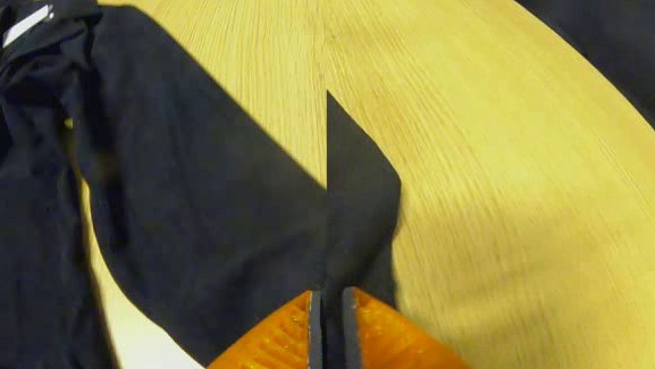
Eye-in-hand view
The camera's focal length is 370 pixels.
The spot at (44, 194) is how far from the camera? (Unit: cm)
18.3 cm
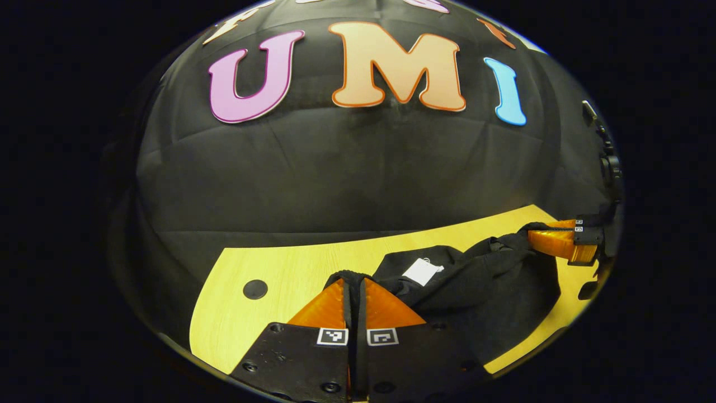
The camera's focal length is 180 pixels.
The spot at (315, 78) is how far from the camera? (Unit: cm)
27.9 cm
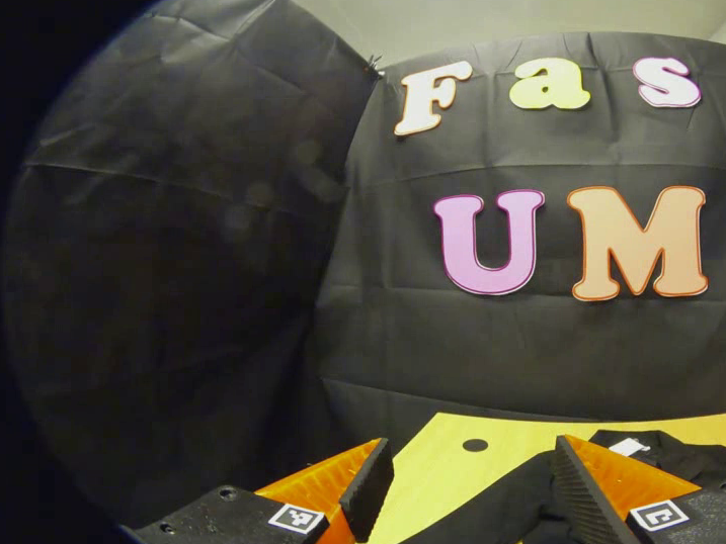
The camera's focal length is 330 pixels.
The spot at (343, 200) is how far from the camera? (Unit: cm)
101.9 cm
